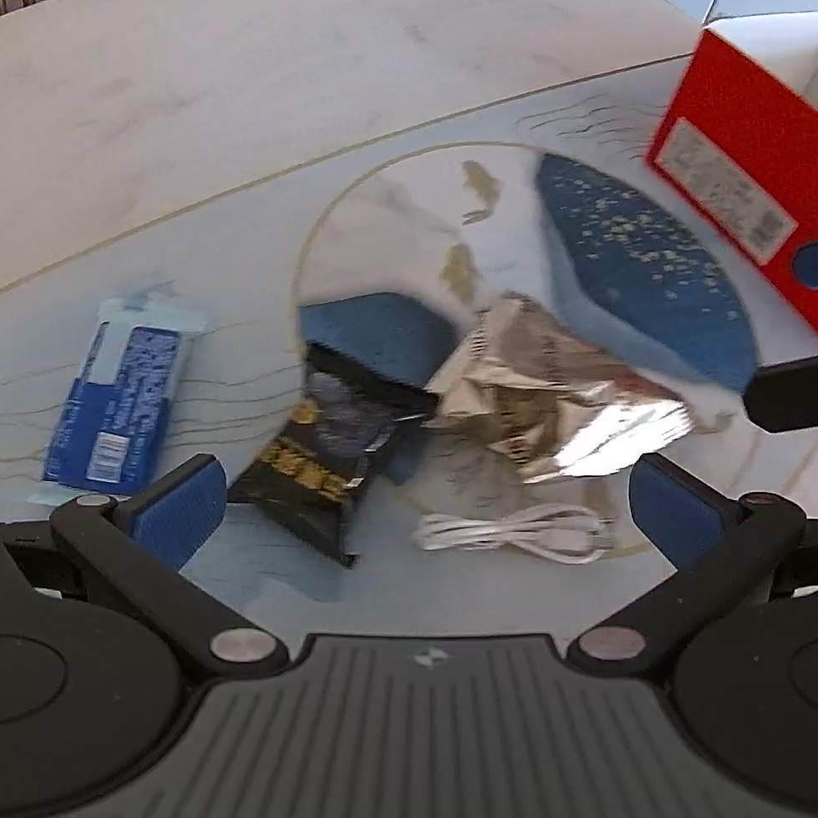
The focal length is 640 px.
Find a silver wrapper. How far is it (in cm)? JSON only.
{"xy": [526, 388], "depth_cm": 23.8}
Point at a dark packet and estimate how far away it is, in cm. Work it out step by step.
Position in the image: (353, 415)
Edge pixels: (289, 529), (373, 372)
Span in the image = √((373 − 289)² + (529 − 372)²) = 178 px
True span ≈ 6.5 cm
Distance = focal length × true span ÷ span in the image = 640 × 6.5 ÷ 178 = 23.4 cm
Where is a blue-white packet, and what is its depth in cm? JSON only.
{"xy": [115, 415], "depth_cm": 22.2}
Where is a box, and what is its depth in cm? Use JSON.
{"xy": [792, 130], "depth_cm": 29.4}
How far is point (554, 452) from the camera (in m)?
0.229
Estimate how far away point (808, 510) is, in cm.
26.1
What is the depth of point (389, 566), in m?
0.221
